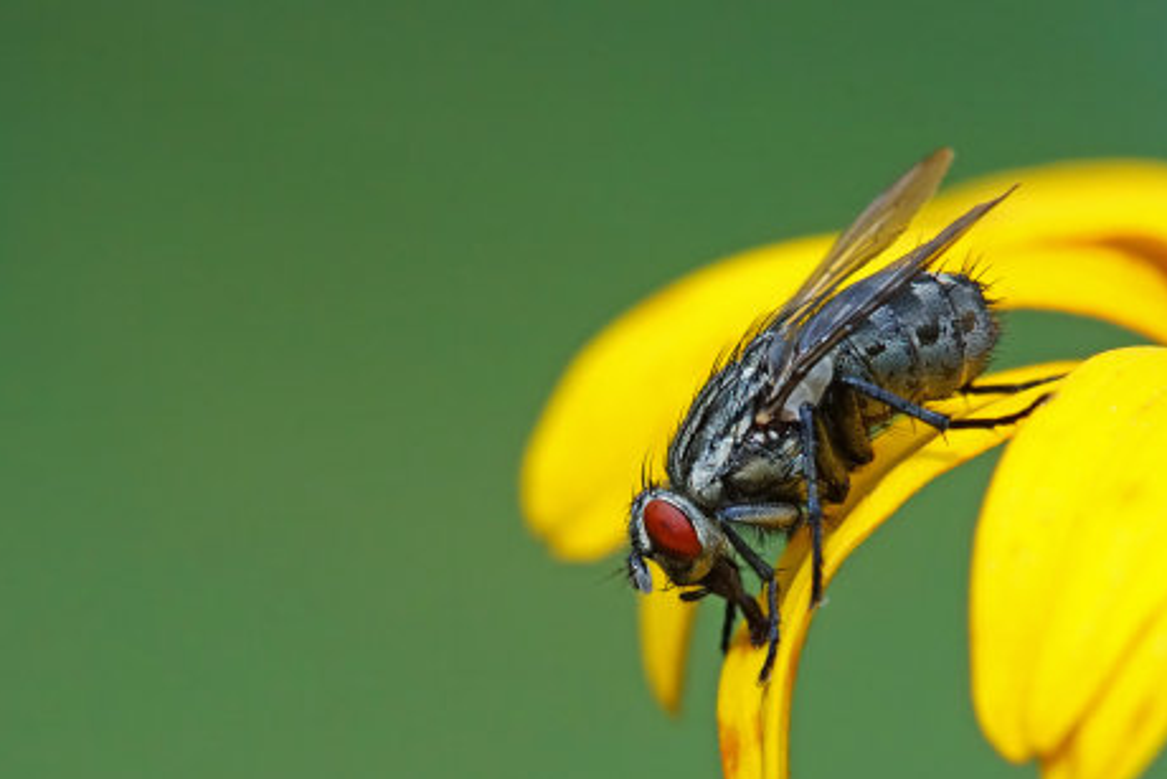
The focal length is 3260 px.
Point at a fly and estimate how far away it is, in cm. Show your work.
Position in the image: (818, 407)
Endpoints: (650, 589), (1010, 189)
Size in the image = √((1010 - 650)² + (589 - 189)²) = 538 px
Real size ≈ 1.2 cm
Depth = focal length · real size / size in the image = 3260 · 1.2 / 538 = 7.3 cm
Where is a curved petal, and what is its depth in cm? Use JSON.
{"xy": [1031, 262], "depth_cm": 8.4}
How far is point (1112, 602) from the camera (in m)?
0.060
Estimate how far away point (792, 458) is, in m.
0.074
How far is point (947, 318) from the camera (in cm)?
7.7
